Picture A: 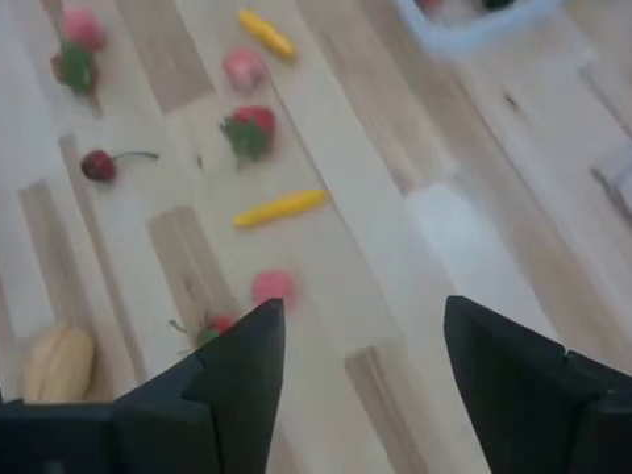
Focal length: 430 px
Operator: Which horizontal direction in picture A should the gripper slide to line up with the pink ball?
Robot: left
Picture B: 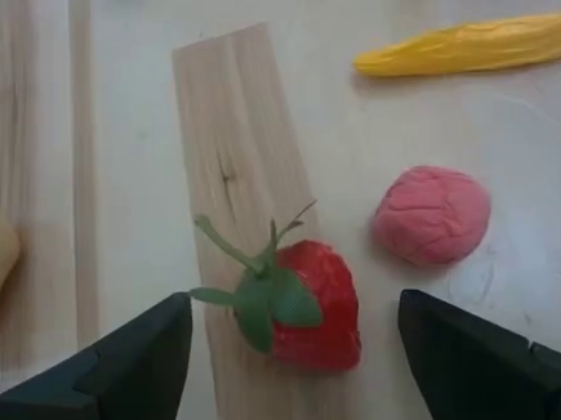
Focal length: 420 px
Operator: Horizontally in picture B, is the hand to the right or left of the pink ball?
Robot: left
